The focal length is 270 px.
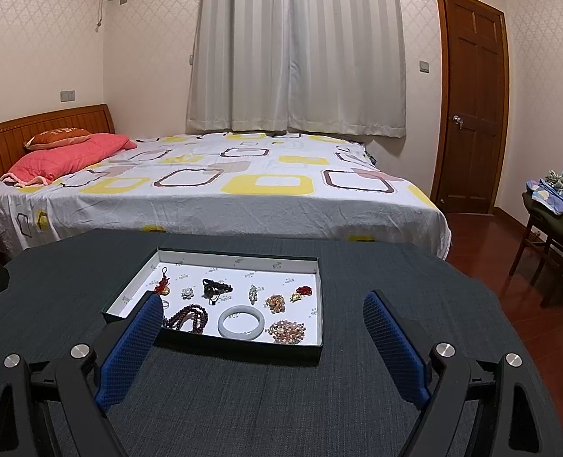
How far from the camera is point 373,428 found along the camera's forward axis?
236mm

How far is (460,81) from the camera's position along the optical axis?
5.396ft

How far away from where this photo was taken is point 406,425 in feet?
0.761

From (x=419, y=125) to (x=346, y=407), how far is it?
2185 mm

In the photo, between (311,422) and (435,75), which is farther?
(435,75)

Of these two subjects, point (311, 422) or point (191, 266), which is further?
point (191, 266)

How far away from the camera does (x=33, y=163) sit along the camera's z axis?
3.205 feet

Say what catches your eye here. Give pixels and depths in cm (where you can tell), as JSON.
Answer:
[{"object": "red-and-gold brooch", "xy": [302, 292], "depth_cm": 45.9}, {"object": "small pearl flower", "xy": [187, 293], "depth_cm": 44.4}, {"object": "dark beaded string", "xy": [184, 315]}, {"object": "red tassel charm", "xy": [162, 285], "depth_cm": 45.7}, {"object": "pale bangle", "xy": [242, 321]}, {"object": "small silver brooch", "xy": [254, 293], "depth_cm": 45.9}]

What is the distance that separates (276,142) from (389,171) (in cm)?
101.0

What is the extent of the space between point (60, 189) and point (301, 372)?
1.122m

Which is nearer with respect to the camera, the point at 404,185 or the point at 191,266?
the point at 191,266

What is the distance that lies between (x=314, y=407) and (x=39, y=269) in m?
0.675

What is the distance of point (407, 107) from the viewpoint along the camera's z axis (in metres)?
1.827

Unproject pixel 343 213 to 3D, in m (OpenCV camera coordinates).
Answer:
(0.160, -0.038, 0.689)

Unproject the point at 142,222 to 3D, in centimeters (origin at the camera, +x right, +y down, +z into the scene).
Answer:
(-41.2, -1.5, 73.7)

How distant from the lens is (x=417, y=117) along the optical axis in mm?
1857

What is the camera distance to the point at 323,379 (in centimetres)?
30.7

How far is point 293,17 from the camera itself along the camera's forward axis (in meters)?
1.554
